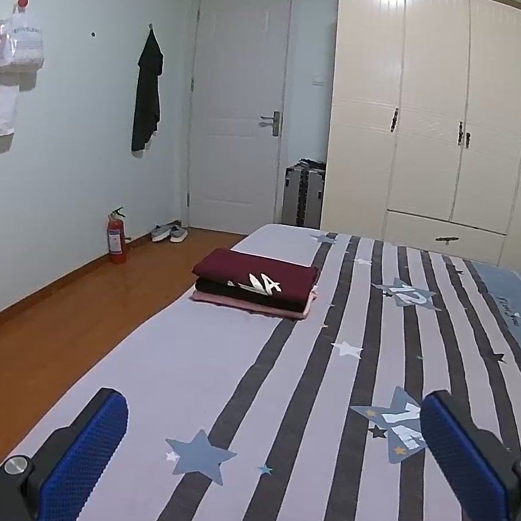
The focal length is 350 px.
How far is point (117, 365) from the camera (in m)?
0.623
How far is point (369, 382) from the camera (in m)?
0.639
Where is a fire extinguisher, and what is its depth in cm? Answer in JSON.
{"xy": [114, 223], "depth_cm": 209.9}
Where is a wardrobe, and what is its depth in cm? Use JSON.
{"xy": [453, 131], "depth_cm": 165.6}
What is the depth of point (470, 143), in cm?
165.4
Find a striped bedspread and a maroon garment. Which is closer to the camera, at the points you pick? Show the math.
Striped bedspread: pixel (273, 503), depth ≈ 39.8 cm
Maroon garment: pixel (279, 280), depth ≈ 86.0 cm
Compare the depths: 39.8 < 86.0
Closer: striped bedspread
